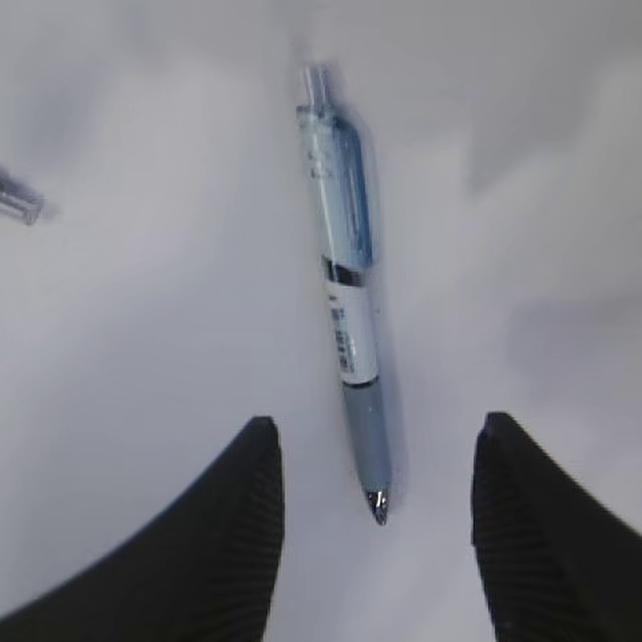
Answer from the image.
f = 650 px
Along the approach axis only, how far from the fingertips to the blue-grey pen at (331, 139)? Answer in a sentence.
Looking down the gripper's axis, the fingertips are behind the blue-grey pen at (331, 139) by 8.6 cm.

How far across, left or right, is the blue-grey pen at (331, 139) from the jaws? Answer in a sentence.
The side-to-side move that centers the gripper on the blue-grey pen at (331, 139) is 1.1 cm left.

